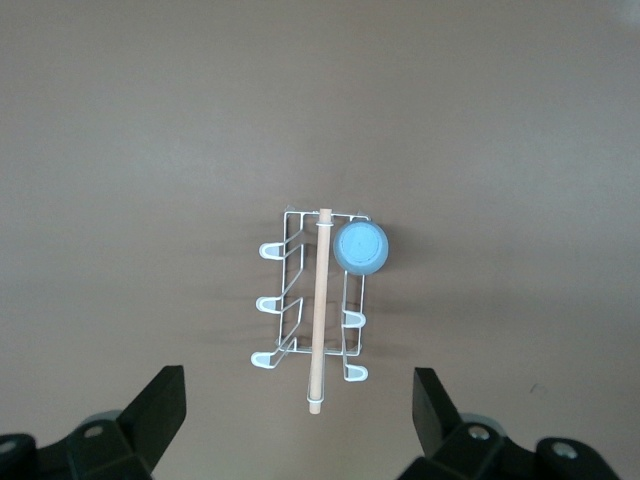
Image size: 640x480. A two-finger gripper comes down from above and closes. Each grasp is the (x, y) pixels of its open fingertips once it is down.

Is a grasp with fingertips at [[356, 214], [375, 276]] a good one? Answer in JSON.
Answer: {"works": true}

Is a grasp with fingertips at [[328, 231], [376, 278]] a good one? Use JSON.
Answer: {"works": false, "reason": "blocked"}

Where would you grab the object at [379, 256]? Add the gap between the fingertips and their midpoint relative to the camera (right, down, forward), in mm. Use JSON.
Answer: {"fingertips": [[358, 279], [362, 214]], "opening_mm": 86, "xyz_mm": [49, 4, 506]}

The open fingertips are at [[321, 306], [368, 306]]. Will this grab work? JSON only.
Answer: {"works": false, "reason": "finger_hits_object"}

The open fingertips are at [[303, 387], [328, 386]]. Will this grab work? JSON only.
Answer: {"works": false, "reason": "off_balance"}

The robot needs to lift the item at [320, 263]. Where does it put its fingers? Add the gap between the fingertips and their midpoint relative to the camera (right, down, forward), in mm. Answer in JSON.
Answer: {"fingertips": [[307, 308], [333, 309]], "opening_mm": 33, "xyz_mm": [-3, 81, 488]}

